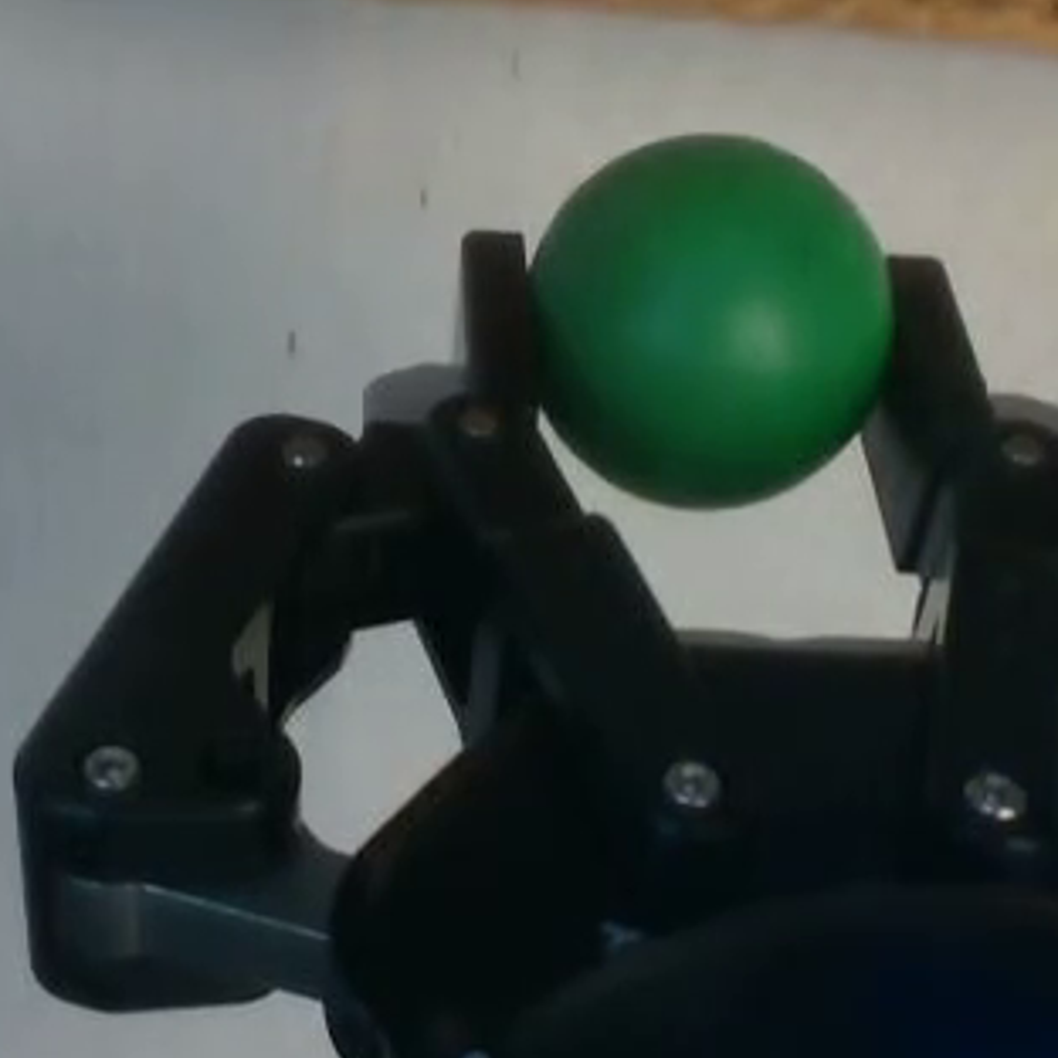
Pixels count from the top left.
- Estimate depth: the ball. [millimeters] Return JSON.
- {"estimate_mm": 196}
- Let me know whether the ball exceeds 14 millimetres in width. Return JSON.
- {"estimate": true}
